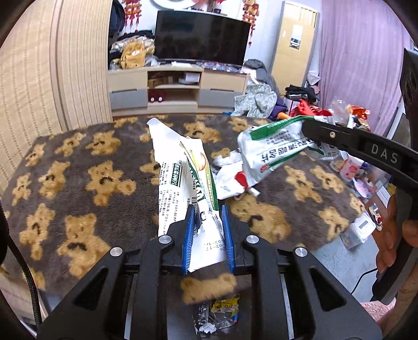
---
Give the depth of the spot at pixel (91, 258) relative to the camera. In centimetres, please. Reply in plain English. The spot at pixel (91, 258) appears at a camera distance of 17.2 cm.
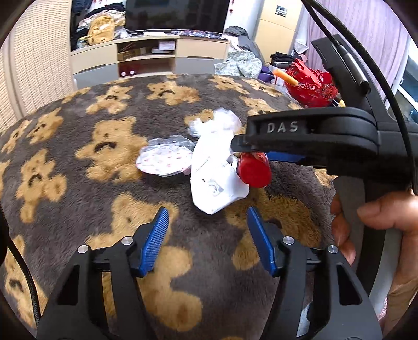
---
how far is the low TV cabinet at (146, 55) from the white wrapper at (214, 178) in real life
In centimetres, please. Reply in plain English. The Euclidean distance from the white wrapper at (214, 178) to the low TV cabinet at (146, 55) measures 148.1 cm.
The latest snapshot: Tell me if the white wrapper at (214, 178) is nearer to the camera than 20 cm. yes
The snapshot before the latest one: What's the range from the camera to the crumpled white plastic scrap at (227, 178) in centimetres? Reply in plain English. The image puts the crumpled white plastic scrap at (227, 178) at a depth of 29.5 cm.
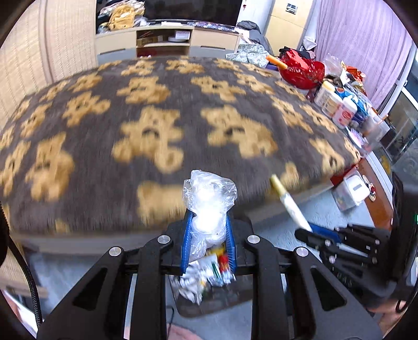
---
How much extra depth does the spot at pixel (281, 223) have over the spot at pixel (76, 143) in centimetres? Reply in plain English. Taking the spot at pixel (76, 143) as the reference, the spot at pixel (281, 223) is farther away by 41.5 cm.
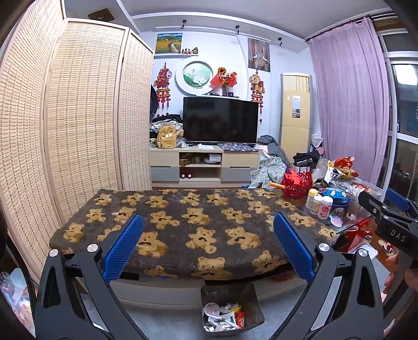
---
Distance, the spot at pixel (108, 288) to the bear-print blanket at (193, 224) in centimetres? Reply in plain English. The actual distance between the spot at pixel (108, 288) and the bear-print blanket at (193, 224) is close to 57.0 cm.
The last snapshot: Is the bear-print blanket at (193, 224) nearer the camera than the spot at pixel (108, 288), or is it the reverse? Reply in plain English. The nearer to the camera, of the bear-print blanket at (193, 224) and the spot at pixel (108, 288), is the spot at pixel (108, 288).
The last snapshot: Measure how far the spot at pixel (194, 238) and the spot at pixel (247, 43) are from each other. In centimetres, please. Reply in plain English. The distance separating the spot at pixel (194, 238) and the spot at pixel (247, 43) is roughly 284.5 cm.
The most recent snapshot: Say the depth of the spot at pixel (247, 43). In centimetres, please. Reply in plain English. The depth at the spot at pixel (247, 43) is 201.8 cm.
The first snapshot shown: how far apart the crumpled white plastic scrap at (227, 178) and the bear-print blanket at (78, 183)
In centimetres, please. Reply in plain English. The distance from the crumpled white plastic scrap at (227, 178) to the bear-print blanket at (78, 183) is 32.6 cm.
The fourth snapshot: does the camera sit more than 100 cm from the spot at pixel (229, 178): yes
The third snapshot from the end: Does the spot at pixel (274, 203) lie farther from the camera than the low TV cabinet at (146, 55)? no
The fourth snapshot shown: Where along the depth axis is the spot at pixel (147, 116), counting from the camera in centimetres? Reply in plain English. The camera sees the spot at pixel (147, 116) at a depth of 127.9 cm.
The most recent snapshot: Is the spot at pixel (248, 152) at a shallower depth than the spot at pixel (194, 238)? no
